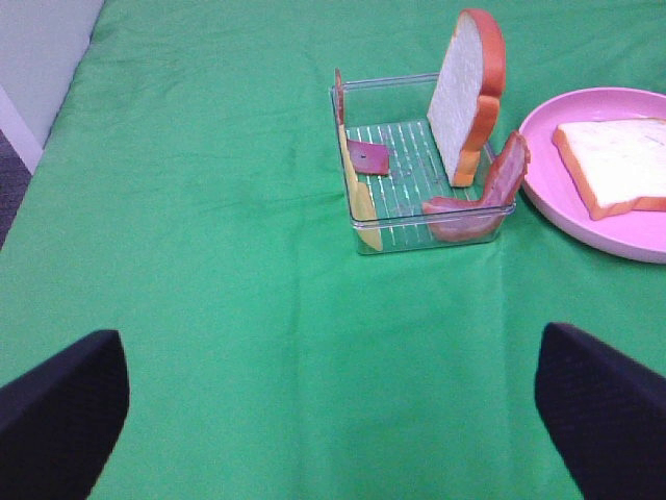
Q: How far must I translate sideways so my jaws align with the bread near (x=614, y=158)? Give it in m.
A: Right by 0.261 m
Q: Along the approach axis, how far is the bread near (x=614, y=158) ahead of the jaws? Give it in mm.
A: 353 mm
